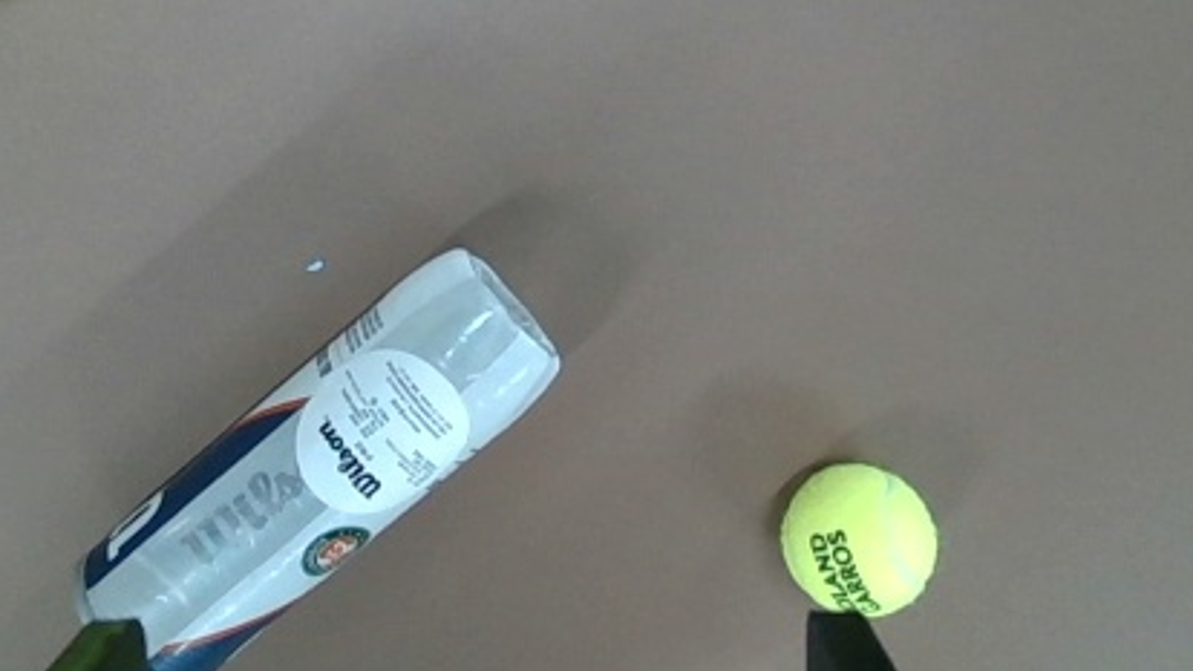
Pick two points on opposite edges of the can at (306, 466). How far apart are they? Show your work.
Real span ~ 7.1 cm
Edges: (256, 406), (369, 541)
Span in pixels = sqrt((369 - 256)**2 + (541 - 406)**2) = 176 px
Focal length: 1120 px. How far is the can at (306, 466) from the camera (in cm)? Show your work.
Distance from the camera = focal length * real span / span in pixels = 1120 * 7.1 / 176 = 45.2 cm
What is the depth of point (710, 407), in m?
0.524
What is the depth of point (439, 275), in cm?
44.8
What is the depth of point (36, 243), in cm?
47.5
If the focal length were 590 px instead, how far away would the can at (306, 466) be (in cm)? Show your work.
Distance from the camera = focal length * real span / span in pixels = 590 * 7.1 / 176 = 23.8 cm
